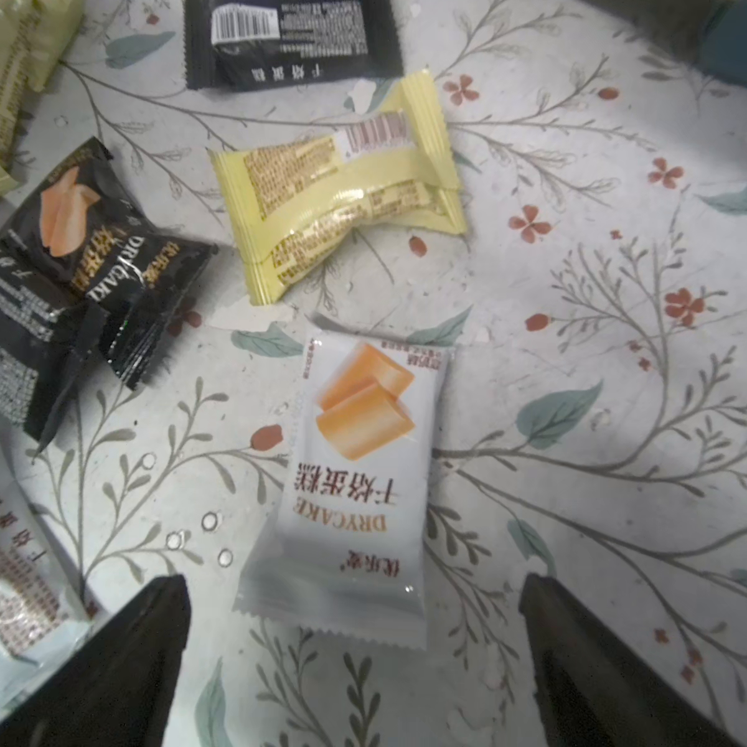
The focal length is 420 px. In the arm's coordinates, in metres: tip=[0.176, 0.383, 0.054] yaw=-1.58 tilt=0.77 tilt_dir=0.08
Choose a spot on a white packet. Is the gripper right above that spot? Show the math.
White packet: pixel (330, 574)
Where the gripper would land: (364, 584)
Offset right in the picture ≈ -0.010 m
Offset up in the picture ≈ 0.002 m
Picture right, in the arm's axes = (cos(yaw), sin(yaw)) = (cos(-1.58), sin(-1.58)) = (-0.009, -1.000)
Picture up, in the arm's axes = (-sin(yaw), cos(yaw)) = (1.000, -0.009)
Move = offset right · picture right + offset up · picture up = -0.010 · (-0.009, -1.000) + 0.002 · (1.000, -0.009) = (0.002, 0.010) m
New position = tip + move = (0.176, 0.383) + (0.002, 0.010) = (0.178, 0.393) m
Distance to move = √(0.002² + 0.010²) = 0.010 m
Lined up (within 0.02 m)? 0.010 < 0.02, so yes
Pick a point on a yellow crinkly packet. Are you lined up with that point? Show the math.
Yellow crinkly packet: pixel (376, 172)
Where the gripper would land: (364, 584)
Offset right in the picture ≈ 0.007 m
Offset up in the picture ≈ 0.112 m
Picture right, in the arm's axes = (cos(yaw), sin(yaw)) = (cos(-1.58), sin(-1.58)) = (-0.009, -1.000)
Picture up, in the arm's axes = (-sin(yaw), cos(yaw)) = (1.000, -0.009)
Move = offset right · picture right + offset up · picture up = 0.007 · (-0.009, -1.000) + 0.112 · (1.000, -0.009) = (0.112, -0.008) m
New position = tip + move = (0.176, 0.383) + (0.112, -0.008) = (0.288, 0.375) m
Distance to move = √(0.112² + (-0.008)²) = 0.112 m
Lined up (within 0.02 m)? 0.112 ≥ 0.02, so no
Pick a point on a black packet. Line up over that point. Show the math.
Black packet: pixel (260, 45)
Where the gripper would land: (364, 584)
Offset right in the picture ≈ -0.039 m
Offset up in the picture ≈ 0.181 m
Picture right, in the arm's axes = (cos(yaw), sin(yaw)) = (cos(-1.58), sin(-1.58)) = (-0.009, -1.000)
Picture up, in the arm's axes = (-sin(yaw), cos(yaw)) = (1.000, -0.009)
Move = offset right · picture right + offset up · picture up = -0.039 · (-0.009, -1.000) + 0.181 · (1.000, -0.009) = (0.181, 0.037) m
New position = tip + move = (0.176, 0.383) + (0.181, 0.037) = (0.357, 0.420) m
Distance to move = √(0.181² + 0.037²) = 0.185 m
Already lined up (within 0.02 m)? 0.185 ≥ 0.02, so no
